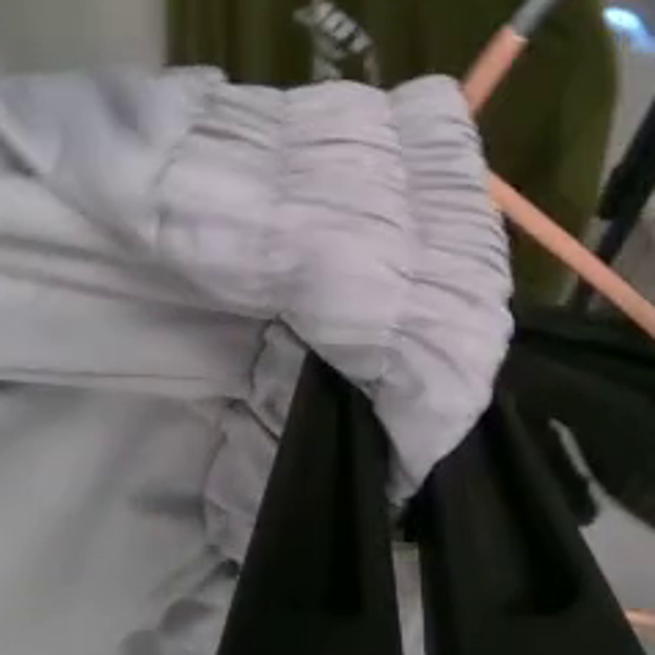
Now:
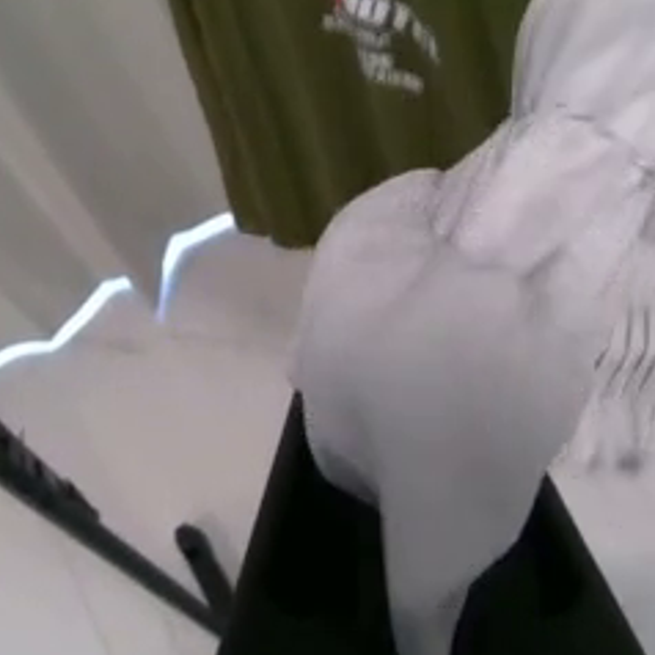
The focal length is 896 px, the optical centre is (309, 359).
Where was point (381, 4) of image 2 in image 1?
[347, 25]
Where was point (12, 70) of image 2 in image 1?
out of view
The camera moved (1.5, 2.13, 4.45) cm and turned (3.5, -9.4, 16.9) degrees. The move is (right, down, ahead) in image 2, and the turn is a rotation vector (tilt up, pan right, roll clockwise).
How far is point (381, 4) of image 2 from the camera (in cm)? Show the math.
In image 1: (347, 25)
Lens distortion: small
Without the rotation = (347, 25) rotated by (-3.5, 9.4, -16.9) degrees = (401, 64)
Parallax in y = 64 - 4 = 60 px
Pixels from centre = 64 - 359 = -295 px
Depth = (focal length * move down - pixels from centre * move ahead) / parallax = (896 * 2.13 - (-295) * 4.45) / 60 = (1908.48 - (-1312.75)) / 60 = 3221.23 / 60 = 53.7 cm
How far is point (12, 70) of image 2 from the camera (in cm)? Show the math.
In image 1: out of view, so can't triangulate
Depth by eye ~ 112.1 cm
